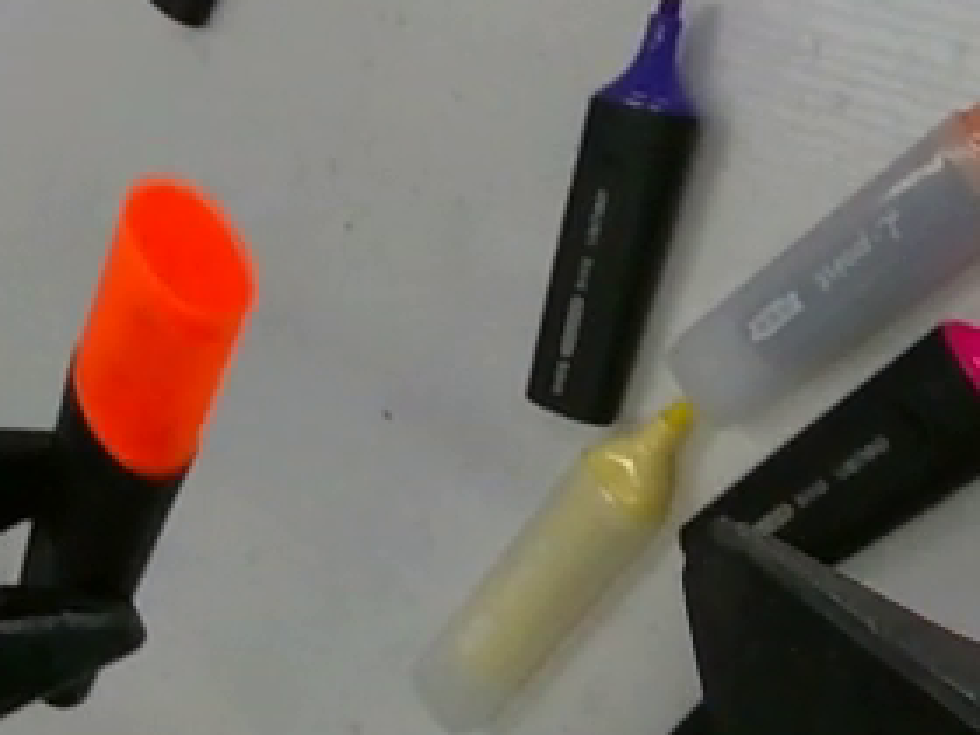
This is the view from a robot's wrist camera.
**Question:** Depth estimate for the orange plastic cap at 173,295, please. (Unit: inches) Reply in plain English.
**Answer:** The orange plastic cap at 173,295 appears at a camera distance of 6.8 in.

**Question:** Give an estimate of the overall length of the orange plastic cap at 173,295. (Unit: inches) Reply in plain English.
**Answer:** Lengthwise, the orange plastic cap at 173,295 comes in at around 1.5 in.

